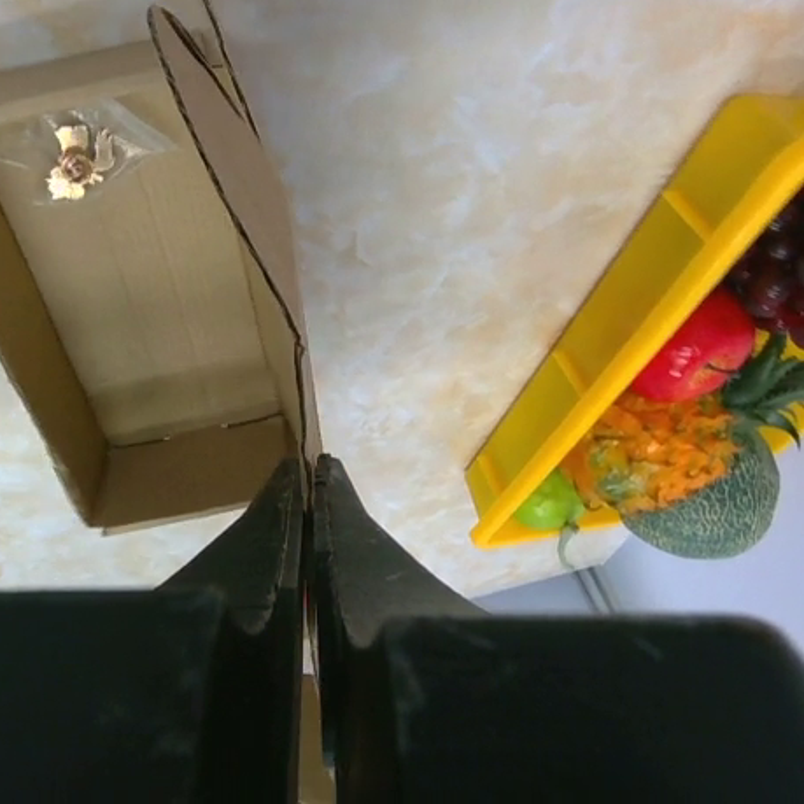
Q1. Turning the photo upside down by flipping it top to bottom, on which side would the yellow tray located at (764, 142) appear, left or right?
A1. right

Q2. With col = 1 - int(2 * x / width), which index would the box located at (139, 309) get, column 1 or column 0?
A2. column 1

